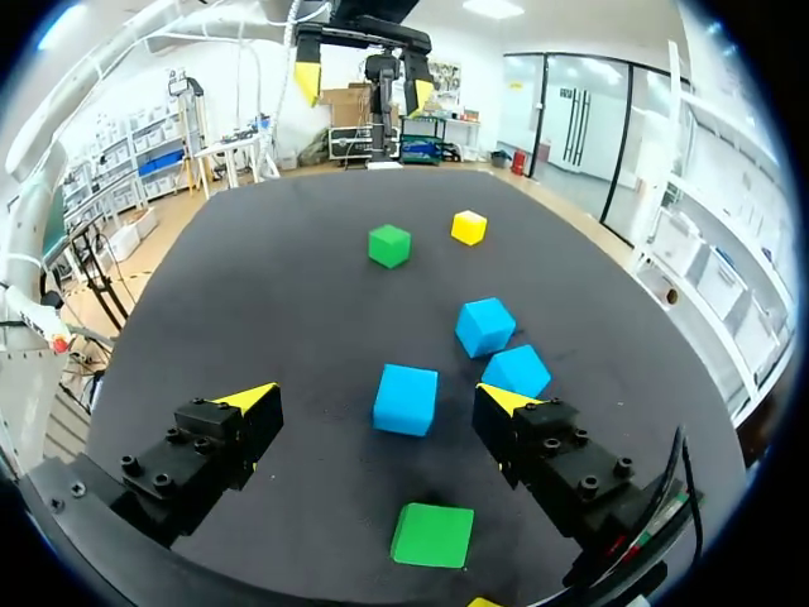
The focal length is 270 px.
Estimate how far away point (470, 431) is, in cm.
14.2
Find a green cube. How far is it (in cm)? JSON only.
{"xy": [388, 243], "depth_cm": 25.3}
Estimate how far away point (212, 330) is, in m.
0.192
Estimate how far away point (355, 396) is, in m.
0.160
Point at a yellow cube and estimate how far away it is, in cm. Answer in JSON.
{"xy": [468, 224], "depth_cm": 30.1}
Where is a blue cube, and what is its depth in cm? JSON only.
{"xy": [406, 397], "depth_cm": 13.1}
